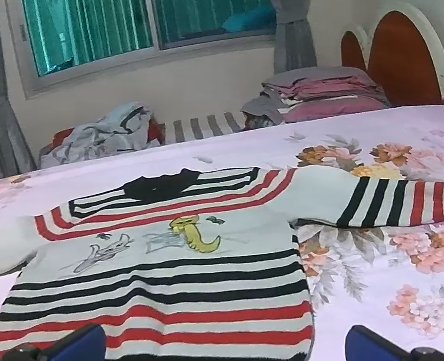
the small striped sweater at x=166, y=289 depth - 45.2 cm
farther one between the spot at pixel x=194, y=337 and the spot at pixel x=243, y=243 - the spot at pixel x=243, y=243
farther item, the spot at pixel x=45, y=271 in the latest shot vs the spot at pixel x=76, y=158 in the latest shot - the spot at pixel x=76, y=158 in the latest shot
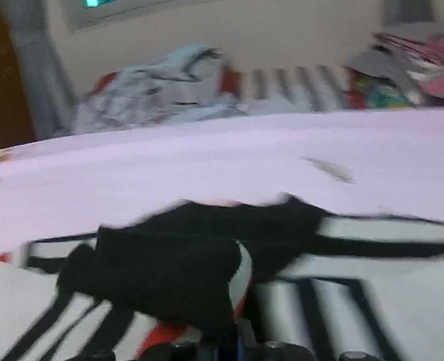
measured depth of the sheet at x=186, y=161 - 42.8 cm
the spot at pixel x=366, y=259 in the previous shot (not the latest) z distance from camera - 45.3 cm
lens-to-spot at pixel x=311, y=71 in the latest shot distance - 164.7 cm
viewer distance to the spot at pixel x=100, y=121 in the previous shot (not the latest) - 190.1 cm
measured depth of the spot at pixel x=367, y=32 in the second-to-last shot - 189.2 cm
